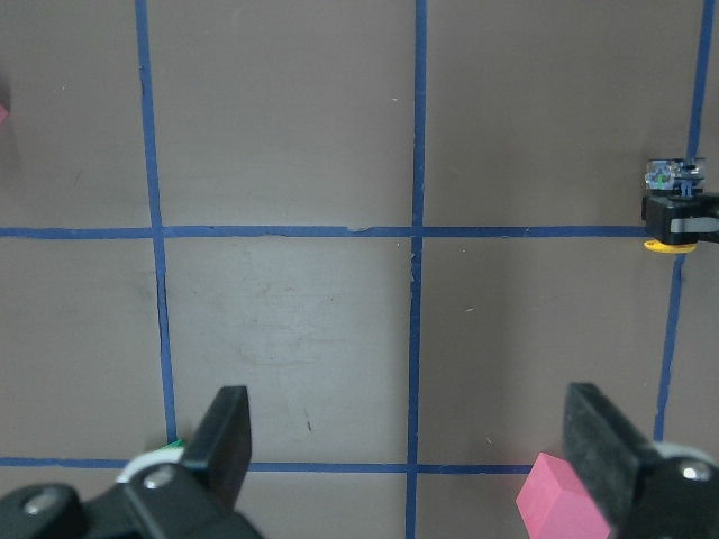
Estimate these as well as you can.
What left/right and up/down correction puts the button at (x=672, y=219) dead ahead of the jaws in millimeters? Answer in JSON. Positive means right and up. Answer: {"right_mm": 227, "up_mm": 22}
Approach-axis distance from fingertips to the button at (x=672, y=219), please. [millimeters] Answer in JSON. Answer: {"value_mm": 278}
